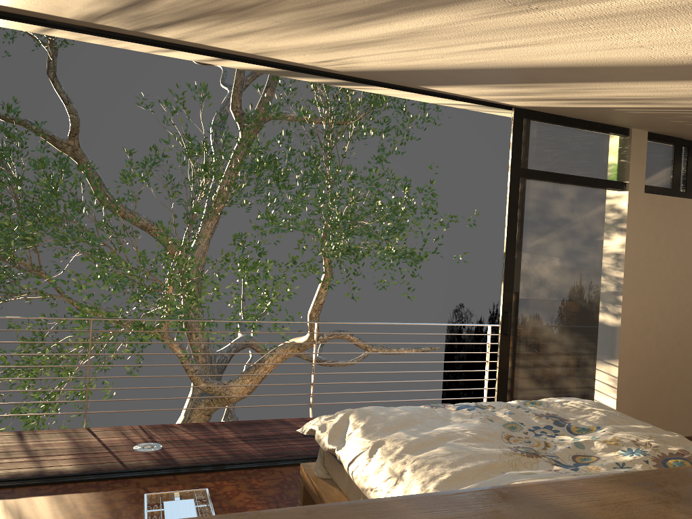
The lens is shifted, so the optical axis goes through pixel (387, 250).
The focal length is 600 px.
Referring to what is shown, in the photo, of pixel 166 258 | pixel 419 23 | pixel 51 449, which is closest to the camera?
pixel 419 23

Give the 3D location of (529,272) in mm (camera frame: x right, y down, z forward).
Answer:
(1043, 163, 4398)

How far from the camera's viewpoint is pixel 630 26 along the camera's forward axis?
195cm

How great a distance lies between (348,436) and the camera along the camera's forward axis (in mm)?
2700

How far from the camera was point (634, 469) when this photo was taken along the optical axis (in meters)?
2.23

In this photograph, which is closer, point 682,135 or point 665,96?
point 665,96

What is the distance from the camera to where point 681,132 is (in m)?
4.55

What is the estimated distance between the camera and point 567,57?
8.24 ft

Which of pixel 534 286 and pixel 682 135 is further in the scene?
pixel 682 135

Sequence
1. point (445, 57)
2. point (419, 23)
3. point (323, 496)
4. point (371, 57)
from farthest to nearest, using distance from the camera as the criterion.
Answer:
point (371, 57)
point (445, 57)
point (323, 496)
point (419, 23)

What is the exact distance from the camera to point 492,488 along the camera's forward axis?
99cm

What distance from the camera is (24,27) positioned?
362 centimetres

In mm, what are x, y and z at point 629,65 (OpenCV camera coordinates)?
(1019, -781, 2516)

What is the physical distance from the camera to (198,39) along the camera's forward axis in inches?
126

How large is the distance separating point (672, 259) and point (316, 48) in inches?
136

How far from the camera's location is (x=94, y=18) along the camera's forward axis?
299 cm

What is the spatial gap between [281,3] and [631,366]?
389 centimetres

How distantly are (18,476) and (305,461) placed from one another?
5.23 ft

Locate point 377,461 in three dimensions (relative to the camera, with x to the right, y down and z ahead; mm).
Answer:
(-42, 836, 2364)

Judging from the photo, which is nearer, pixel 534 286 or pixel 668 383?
pixel 534 286

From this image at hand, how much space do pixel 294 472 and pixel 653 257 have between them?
3.22 meters

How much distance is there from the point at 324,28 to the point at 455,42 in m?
0.56

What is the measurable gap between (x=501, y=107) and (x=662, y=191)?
1.60 metres
